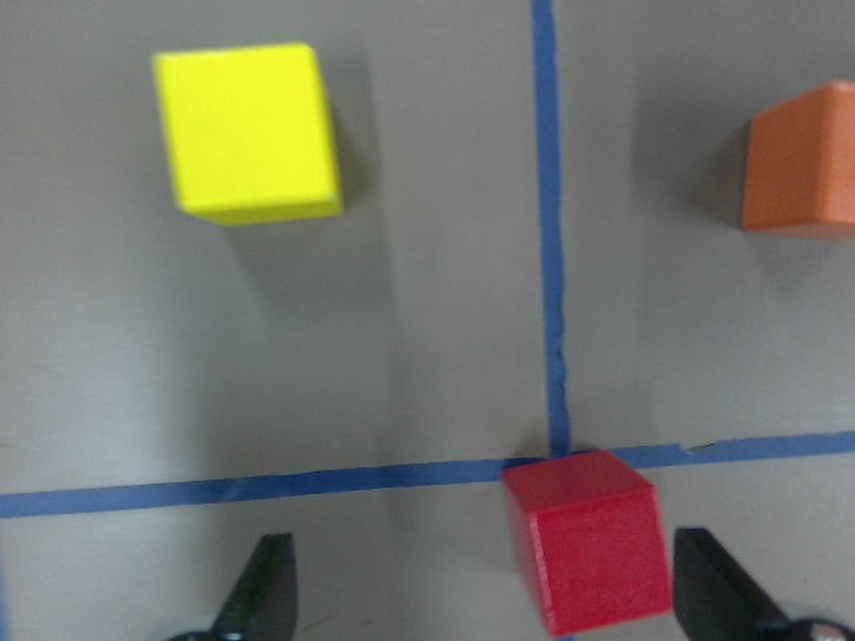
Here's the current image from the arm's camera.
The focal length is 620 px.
(1) How far apart are the fingertips and the red block?
Options: 7.4 cm | 1.6 cm | 3.4 cm
Solution: 7.4 cm
